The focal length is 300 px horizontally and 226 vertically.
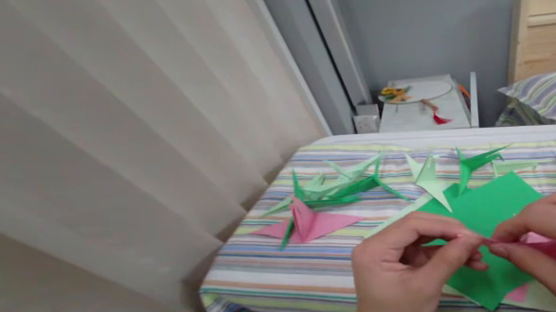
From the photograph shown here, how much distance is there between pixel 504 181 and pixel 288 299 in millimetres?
285

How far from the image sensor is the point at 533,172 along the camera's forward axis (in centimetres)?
29.6

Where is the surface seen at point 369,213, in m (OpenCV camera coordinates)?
(0.096, 0.088, 0.342)

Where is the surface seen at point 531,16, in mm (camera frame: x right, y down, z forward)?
(695, -571, 715)

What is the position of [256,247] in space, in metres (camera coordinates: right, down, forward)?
(-0.024, 0.135, 0.371)

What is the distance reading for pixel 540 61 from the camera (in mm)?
764

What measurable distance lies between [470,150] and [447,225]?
0.906 ft

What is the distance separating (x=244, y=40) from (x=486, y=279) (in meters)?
0.553

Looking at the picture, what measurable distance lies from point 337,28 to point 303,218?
702 mm

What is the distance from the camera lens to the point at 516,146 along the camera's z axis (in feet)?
1.132

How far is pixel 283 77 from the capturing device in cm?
65.1

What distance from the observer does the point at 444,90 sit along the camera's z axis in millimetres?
849

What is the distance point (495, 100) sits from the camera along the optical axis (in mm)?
1034

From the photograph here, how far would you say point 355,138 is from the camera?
0.530 meters

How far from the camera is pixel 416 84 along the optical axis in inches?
38.31

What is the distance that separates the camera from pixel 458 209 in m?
0.292
